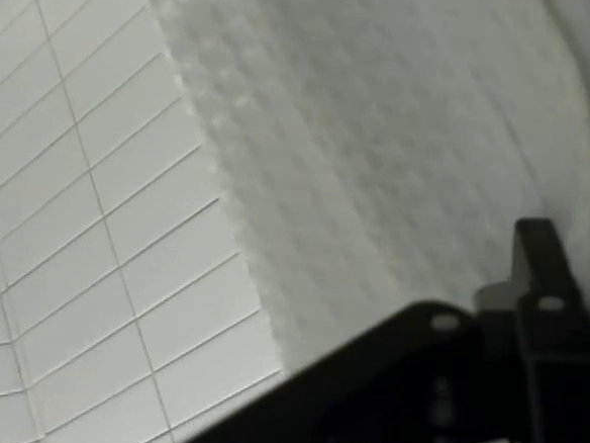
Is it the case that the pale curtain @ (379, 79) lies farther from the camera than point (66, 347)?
Nope.
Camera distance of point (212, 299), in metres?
~0.963 metres.
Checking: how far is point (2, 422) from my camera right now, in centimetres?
~118.5 centimetres.
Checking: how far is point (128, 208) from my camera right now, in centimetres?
~106.5 centimetres.
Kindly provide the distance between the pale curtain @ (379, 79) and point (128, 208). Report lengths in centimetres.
~89.2 centimetres.
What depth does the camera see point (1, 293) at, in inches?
~49.7 inches.
